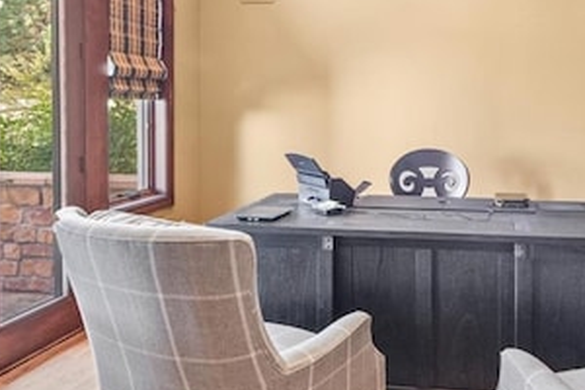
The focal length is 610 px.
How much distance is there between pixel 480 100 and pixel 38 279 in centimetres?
298

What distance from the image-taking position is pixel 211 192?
5.04m

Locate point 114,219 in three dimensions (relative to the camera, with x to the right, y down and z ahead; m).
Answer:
(-0.45, 0.06, 1.72)

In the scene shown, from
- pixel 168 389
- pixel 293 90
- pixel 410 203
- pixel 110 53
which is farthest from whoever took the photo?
pixel 293 90

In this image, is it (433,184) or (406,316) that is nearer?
(406,316)

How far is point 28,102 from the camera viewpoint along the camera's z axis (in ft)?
11.4

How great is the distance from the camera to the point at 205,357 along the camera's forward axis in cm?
163

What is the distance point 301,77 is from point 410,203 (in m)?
1.97

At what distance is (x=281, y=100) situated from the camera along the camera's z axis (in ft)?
15.7

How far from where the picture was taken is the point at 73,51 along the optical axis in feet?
12.1

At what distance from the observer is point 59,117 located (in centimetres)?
369

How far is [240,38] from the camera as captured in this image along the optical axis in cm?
483

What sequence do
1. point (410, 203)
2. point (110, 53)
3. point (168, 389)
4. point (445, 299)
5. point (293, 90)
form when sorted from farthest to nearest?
1. point (293, 90)
2. point (110, 53)
3. point (410, 203)
4. point (445, 299)
5. point (168, 389)

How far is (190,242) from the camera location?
1.51 meters

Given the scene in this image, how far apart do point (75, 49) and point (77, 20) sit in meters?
0.17

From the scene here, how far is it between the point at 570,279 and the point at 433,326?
58 cm

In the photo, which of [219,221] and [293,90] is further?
[293,90]

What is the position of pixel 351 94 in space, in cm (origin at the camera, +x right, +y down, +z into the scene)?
(46, -76, 457)

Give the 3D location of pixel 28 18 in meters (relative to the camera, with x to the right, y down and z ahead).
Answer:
(-1.34, -0.93, 3.43)

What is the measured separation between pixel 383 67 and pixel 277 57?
83 centimetres

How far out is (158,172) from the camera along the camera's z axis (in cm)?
465

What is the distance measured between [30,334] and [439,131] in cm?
280

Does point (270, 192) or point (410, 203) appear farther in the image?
point (270, 192)
